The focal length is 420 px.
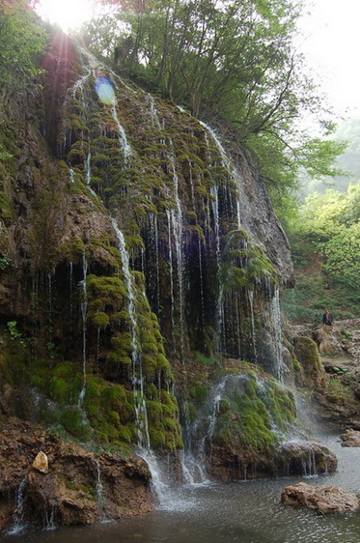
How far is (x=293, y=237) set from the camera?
3656 centimetres

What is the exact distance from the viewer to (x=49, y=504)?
6.03 meters

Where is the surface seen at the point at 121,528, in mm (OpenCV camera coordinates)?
(-831, 3618, 5906)

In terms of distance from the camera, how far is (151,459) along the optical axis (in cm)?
772

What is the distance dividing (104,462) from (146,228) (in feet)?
20.4

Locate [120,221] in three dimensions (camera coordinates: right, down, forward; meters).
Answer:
(-1.58, -1.31, 10.98)

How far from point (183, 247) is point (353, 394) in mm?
9390

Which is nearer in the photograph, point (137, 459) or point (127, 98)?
point (137, 459)

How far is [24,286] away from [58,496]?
14.8ft

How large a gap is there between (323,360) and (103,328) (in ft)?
44.7

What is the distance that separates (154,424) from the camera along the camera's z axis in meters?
8.12

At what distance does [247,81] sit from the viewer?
20449 millimetres

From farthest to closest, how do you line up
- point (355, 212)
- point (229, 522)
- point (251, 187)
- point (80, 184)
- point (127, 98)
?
point (355, 212) → point (251, 187) → point (127, 98) → point (80, 184) → point (229, 522)

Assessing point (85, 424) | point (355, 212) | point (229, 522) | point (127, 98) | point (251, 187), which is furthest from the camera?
point (355, 212)

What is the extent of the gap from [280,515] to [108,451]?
293 centimetres

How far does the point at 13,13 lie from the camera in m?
9.25

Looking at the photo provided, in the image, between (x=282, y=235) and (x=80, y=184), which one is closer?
(x=80, y=184)

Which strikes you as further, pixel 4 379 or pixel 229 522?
pixel 4 379

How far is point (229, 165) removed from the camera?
15.1 meters

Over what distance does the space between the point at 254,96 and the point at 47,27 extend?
10.5 meters

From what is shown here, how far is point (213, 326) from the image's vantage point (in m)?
12.5

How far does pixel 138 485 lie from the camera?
22.9ft

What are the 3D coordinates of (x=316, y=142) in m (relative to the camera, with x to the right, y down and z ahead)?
(7.08, -6.70, 21.64)
